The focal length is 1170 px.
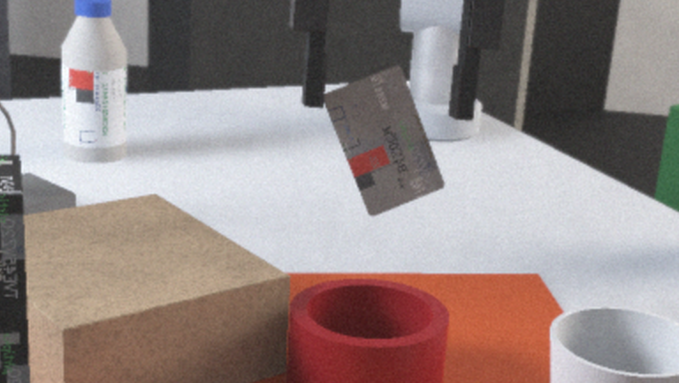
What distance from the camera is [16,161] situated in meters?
0.51

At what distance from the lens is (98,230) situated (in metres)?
0.75

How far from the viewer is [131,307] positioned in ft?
2.14

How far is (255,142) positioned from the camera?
117.7 centimetres

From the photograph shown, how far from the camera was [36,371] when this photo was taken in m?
0.66

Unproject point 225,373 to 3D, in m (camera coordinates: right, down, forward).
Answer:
(-0.066, 0.107, 0.698)

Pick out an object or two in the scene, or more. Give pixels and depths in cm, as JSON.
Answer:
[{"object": "bottle", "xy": [94, 85], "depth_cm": 106.0}, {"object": "card", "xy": [384, 140], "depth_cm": 75.7}]

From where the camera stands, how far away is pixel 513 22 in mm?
2450

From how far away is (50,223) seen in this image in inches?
29.94

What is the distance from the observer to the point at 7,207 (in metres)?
0.48

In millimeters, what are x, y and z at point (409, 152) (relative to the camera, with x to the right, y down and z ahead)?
(45, -25, 761)
